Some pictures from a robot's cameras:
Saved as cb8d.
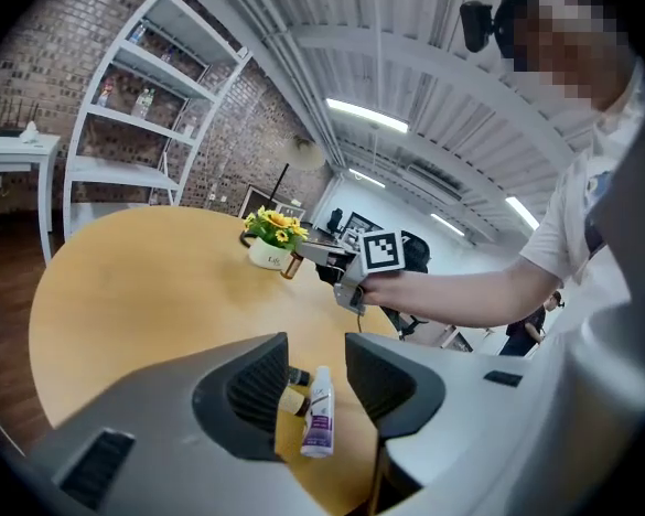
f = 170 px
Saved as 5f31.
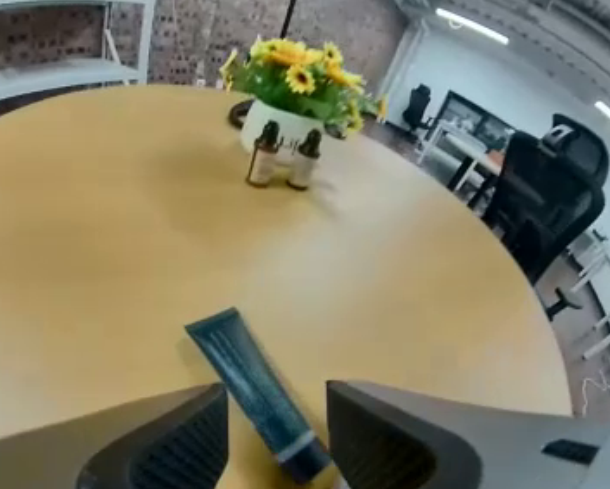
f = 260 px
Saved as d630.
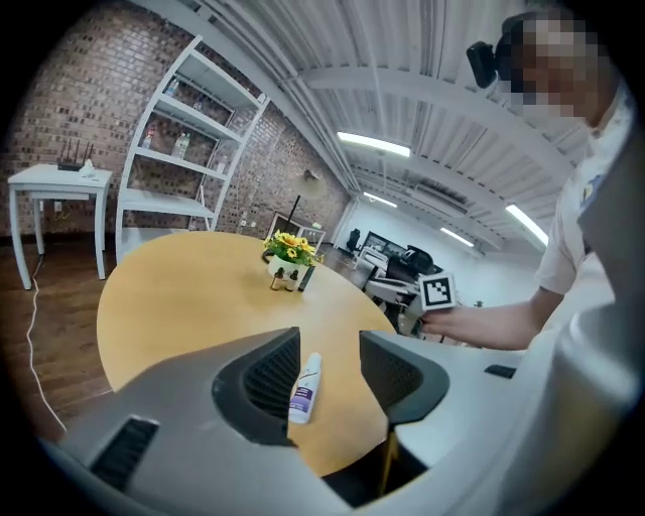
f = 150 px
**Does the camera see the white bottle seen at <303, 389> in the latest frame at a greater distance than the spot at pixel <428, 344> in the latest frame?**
Yes

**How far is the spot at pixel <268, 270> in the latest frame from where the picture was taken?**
Around 22.8 inches

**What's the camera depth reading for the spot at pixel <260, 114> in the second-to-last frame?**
Around 13.8 inches

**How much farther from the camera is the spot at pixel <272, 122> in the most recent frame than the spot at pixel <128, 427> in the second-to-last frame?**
74.0 inches

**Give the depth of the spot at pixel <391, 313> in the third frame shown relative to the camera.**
Around 47.3 inches

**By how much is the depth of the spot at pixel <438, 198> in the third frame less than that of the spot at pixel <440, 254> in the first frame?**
70.8 inches

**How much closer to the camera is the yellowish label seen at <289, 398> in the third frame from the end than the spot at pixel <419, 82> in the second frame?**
182.9 inches

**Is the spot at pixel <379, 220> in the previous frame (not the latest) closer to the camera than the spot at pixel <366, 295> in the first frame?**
No

